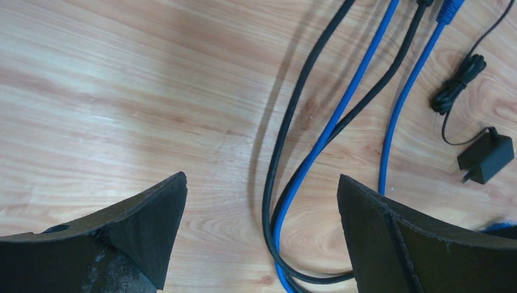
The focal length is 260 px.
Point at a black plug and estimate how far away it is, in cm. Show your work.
Pixel: (487, 155)
Opposite edges: (473, 143), (498, 171)
Apparent size = sqrt((498 - 473)**2 + (171 - 143)**2) = 38 px
Actual size ~ 3.9 cm
Distance from the camera = focal length * actual size / apparent size = 260 * 3.9 / 38 = 26.7 cm
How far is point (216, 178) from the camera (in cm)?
20.8
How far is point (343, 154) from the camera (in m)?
0.244
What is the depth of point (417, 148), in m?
0.275
